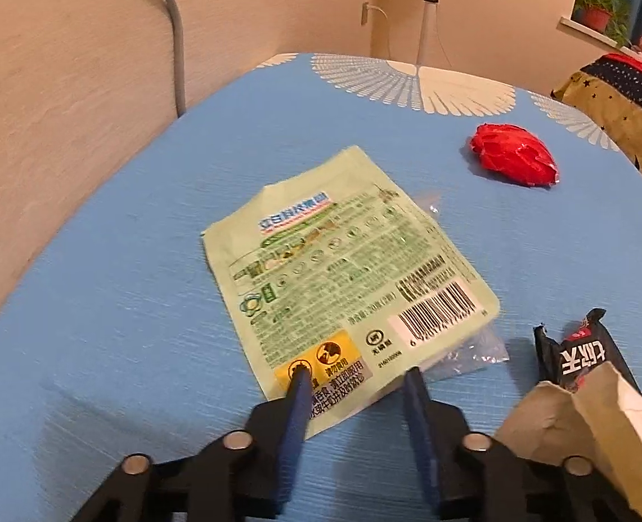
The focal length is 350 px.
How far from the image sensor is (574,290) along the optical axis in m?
0.154

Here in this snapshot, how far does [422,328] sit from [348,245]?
0.054 meters

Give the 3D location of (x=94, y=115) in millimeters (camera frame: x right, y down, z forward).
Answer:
(-158, -102, 187)

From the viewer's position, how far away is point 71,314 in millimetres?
140

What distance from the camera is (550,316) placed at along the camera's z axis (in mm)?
143

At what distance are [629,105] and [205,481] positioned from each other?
94.8 cm

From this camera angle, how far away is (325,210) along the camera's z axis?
0.579ft

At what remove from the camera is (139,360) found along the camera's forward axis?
129 millimetres

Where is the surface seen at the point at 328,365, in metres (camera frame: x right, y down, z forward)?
(0.002, 0.039, 0.125)

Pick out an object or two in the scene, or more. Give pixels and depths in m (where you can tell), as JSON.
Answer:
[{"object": "grey cable", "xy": [178, 39]}, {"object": "pale green printed packet", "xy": [348, 272], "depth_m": 0.149}, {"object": "blue tablecloth", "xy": [134, 317], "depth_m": 0.143}, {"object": "paper bag", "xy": [613, 429], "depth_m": 0.054}]

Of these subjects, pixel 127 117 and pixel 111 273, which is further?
pixel 127 117

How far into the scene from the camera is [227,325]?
0.143 metres

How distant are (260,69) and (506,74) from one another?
126.5cm

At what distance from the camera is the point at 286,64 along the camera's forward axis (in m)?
0.396

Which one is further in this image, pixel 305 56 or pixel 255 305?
pixel 305 56

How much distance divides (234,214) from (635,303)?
0.245m

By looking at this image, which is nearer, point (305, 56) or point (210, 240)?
point (210, 240)

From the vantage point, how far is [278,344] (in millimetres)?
135
